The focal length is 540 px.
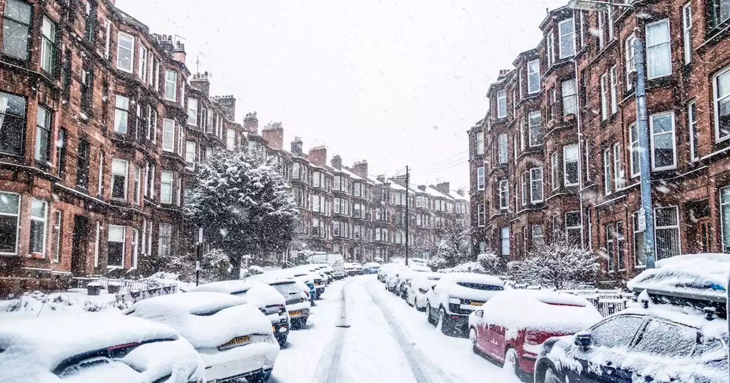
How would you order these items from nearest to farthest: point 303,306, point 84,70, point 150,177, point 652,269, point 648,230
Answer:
1. point 652,269
2. point 648,230
3. point 303,306
4. point 84,70
5. point 150,177

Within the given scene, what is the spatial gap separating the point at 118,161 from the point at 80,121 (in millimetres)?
4842

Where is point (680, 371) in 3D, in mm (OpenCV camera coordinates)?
(2688, 1540, 4609)

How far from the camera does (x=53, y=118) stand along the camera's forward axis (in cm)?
2000

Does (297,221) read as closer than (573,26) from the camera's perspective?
No

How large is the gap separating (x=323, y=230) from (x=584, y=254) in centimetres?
4895

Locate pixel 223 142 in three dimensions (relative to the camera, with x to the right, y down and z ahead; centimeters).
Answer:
(-1163, -405, 4434)

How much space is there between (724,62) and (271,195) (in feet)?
79.7

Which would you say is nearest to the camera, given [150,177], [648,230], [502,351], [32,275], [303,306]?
[502,351]

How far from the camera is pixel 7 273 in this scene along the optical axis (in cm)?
1739

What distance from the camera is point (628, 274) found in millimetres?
20703

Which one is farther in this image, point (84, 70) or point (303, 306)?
point (84, 70)

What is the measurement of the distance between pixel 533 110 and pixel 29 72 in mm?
26142

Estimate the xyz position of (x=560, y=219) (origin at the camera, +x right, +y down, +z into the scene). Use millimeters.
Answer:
(10093, 1425, 27844)

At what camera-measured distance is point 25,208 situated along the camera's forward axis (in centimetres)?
1820

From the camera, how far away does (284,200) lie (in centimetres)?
3359

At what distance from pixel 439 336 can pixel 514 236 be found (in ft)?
78.3

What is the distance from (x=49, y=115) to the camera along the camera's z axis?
1989 centimetres

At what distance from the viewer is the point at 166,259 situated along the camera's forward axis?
31.3m

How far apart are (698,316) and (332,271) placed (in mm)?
37180

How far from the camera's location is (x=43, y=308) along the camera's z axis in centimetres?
1456

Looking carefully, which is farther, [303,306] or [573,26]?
[573,26]

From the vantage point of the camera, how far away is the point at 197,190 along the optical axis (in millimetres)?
33094
